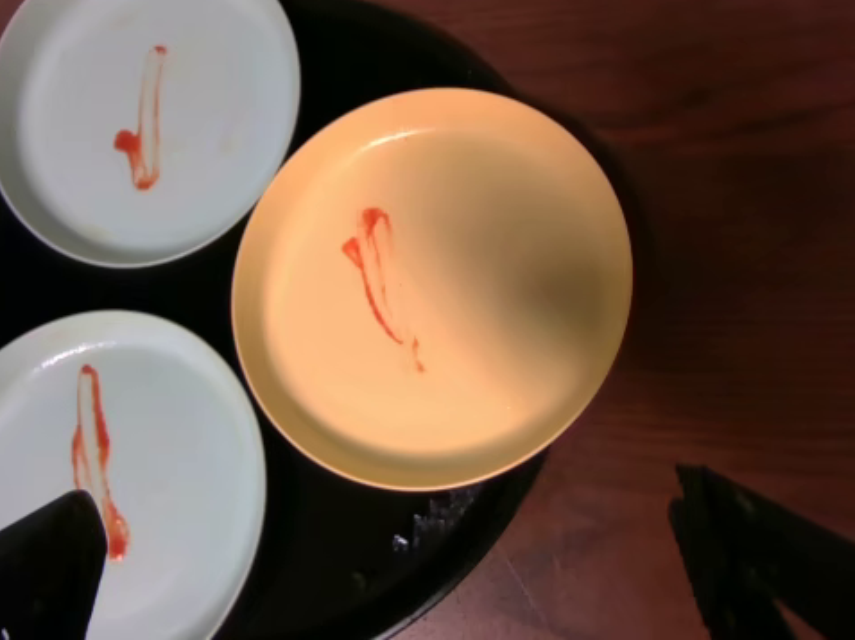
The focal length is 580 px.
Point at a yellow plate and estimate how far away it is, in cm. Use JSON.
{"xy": [432, 291], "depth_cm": 27.6}
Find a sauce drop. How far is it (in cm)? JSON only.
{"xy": [137, 144], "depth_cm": 32.5}
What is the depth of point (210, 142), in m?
0.316
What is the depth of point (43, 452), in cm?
29.9
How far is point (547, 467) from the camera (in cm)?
26.3
